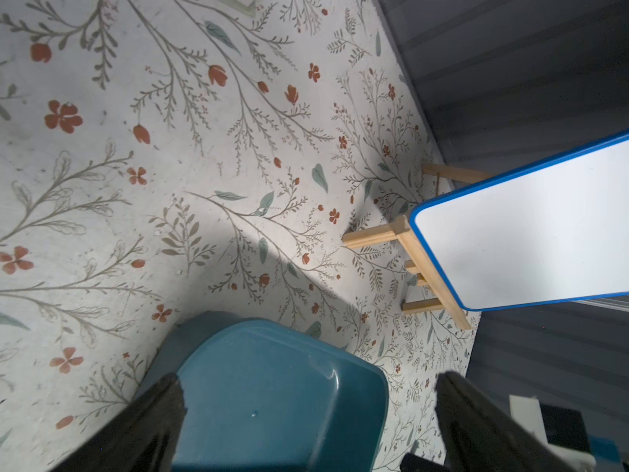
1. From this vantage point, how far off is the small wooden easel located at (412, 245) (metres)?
0.264 m
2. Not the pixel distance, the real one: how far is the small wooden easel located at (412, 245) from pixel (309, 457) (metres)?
0.252 m
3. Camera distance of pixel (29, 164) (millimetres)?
141 mm
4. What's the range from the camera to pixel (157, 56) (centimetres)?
17.9 cm
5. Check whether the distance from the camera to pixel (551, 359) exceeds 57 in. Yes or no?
no
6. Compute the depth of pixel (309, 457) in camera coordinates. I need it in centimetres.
30.1 cm
